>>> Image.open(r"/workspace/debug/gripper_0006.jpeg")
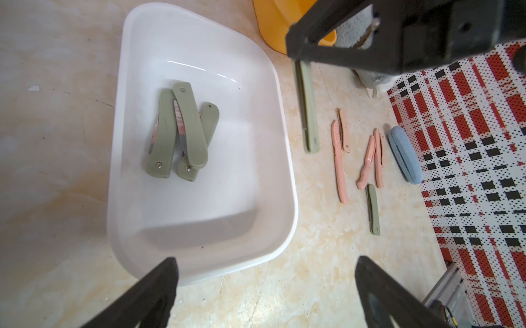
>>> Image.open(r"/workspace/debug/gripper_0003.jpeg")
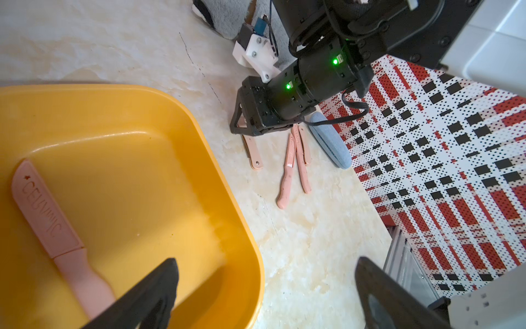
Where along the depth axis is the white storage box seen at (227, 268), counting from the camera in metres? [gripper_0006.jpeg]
0.153 m
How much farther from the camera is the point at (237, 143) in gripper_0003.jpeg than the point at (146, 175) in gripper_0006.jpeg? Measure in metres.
0.124 m
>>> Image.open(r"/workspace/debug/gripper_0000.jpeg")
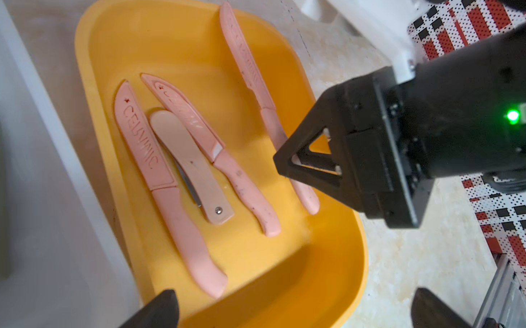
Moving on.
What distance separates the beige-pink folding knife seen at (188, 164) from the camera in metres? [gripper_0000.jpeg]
0.210 m
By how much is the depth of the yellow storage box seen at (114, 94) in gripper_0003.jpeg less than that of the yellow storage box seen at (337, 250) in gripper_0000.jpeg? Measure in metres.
0.040 m
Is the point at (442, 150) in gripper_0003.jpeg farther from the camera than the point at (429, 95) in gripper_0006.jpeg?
no
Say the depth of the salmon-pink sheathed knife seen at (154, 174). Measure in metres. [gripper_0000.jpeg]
0.197 m
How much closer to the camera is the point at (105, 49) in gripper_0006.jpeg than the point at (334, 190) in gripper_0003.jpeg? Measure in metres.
0.238 m
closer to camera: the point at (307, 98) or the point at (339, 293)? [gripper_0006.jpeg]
the point at (307, 98)
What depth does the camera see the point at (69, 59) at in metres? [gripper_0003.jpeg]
0.213 m
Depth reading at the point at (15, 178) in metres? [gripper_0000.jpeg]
0.162 m
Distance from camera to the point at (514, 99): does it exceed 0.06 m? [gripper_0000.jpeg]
yes
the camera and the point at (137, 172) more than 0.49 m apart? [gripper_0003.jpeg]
no
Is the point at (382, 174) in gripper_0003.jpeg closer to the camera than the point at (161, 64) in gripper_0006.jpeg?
no
